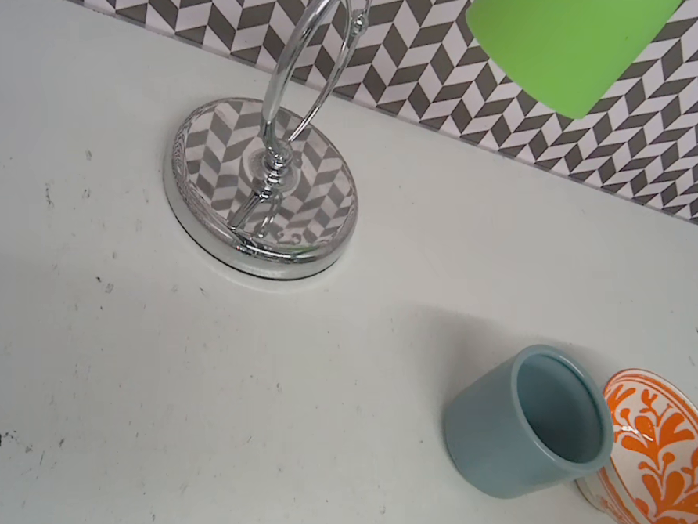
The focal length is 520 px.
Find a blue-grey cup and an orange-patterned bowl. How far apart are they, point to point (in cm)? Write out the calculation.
Blue-grey cup: at (500, 437), depth ≈ 31.5 cm
Orange-patterned bowl: at (667, 489), depth ≈ 38.5 cm
Gap across the image ≈ 15.8 cm
Depth gap = 38.5 − 31.5 = 7.0 cm
Total distance = √(gap across the image² + depth gap²) = √(15.8² + 7.0²) = 17.3 cm
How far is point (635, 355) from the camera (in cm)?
48.1
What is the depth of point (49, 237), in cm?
32.3
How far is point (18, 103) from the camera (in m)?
0.361
